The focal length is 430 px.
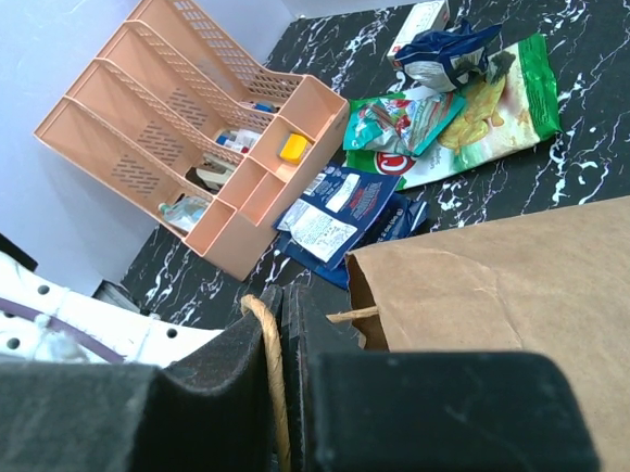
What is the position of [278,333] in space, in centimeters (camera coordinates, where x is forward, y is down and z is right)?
(9.6, 2.2, -0.8)

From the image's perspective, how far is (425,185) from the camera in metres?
0.56

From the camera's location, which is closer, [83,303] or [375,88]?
[83,303]

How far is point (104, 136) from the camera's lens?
733 millimetres

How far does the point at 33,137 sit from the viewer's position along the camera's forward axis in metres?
0.72

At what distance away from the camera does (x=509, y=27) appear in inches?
24.45

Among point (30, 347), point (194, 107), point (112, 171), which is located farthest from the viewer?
point (194, 107)

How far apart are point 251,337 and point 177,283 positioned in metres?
0.69

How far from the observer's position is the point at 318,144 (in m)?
0.66

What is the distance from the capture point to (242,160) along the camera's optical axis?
2.313ft

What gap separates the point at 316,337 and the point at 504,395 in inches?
2.43

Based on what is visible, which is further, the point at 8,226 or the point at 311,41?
the point at 311,41

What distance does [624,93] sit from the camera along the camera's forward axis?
0.48 metres

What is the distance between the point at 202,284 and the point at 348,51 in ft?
1.67

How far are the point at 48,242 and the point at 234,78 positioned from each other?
469 millimetres

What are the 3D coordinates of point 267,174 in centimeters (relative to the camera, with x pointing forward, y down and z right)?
(64.5, -9.3, -7.1)

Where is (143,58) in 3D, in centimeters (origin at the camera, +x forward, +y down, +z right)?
(73.8, -30.9, -29.7)

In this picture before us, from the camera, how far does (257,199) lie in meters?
0.64

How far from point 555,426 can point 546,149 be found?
1.769 feet

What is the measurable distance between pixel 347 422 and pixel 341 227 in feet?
1.71

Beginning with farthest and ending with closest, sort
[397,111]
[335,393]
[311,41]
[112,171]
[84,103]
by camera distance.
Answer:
[311,41], [112,171], [84,103], [397,111], [335,393]

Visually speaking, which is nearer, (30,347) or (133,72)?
(30,347)

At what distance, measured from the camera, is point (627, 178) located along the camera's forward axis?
432 millimetres
